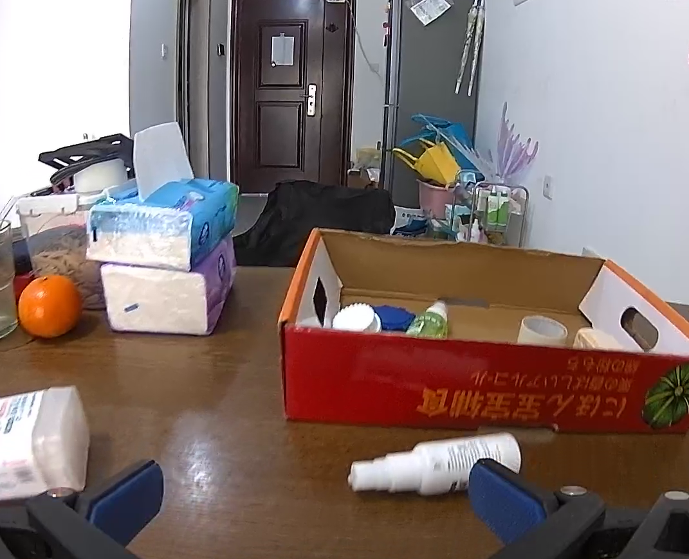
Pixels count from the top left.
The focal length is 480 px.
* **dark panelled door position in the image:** (285, 87)
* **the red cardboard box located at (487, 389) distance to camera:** 0.29 m
